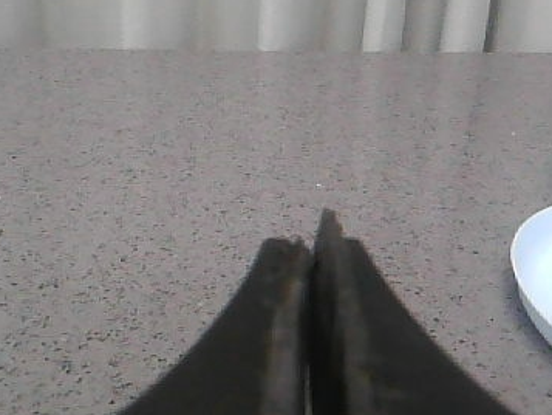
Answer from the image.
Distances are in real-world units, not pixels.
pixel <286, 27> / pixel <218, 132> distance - 0.214 m
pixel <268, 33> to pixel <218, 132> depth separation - 0.168 m
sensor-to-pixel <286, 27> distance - 0.740 m
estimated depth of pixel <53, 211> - 0.464 m
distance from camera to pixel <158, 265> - 0.420 m
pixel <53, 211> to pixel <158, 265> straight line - 0.087 m
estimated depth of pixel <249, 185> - 0.503 m
